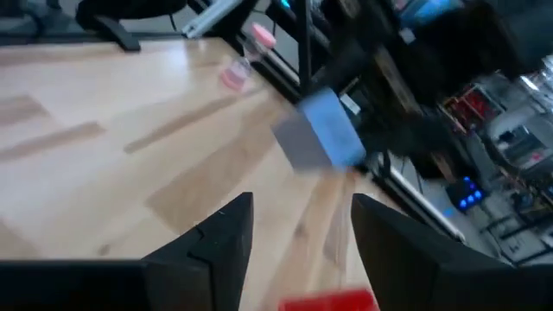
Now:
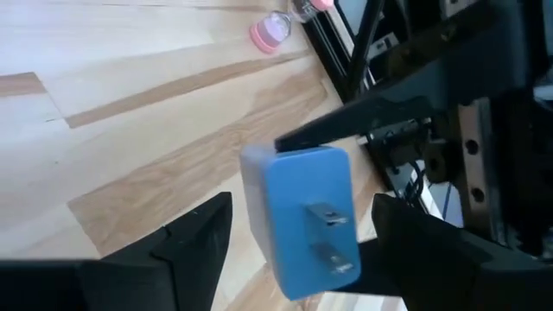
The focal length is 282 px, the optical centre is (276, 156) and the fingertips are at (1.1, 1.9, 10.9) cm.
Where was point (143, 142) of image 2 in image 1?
[178, 157]
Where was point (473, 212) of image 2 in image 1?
[405, 108]
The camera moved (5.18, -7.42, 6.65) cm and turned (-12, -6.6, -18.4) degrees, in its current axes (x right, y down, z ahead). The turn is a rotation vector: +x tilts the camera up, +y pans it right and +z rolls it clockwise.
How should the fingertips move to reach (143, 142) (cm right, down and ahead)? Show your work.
Same point in image 1: (178, 157)
Lens distortion: small
With the camera's turn undone = (178, 157) rotated by (12, 6.6, 18.4) degrees = (224, 73)
Parallax in x = 224 - 143 = 81 px
Pixels from centre = 224 - 276 = -52 px
Depth = (focal length * move right - pixels from centre * move ahead) / parallax = (282 * 5.18 - (-52) * 6.65) / 81 = (1460.76 - (-345.8)) / 81 = 1806.56 / 81 = 22.3 cm
Right of the camera = (x - centre x) * depth / focal length = (143 - 276) * 22.3 / 282 = -10.5 cm
Down from the camera = (y - centre y) * depth / focal length = (142 - 156) * 22.3 / 282 = -1.1 cm
Offset = (right, down, depth) - fingertips = (-10.5, -1.1, 22.3) - (1.1, 1.9, 10.9) = (-11.6, -3.0, 11.4) cm
Would the fingertips close on that exact spot? no
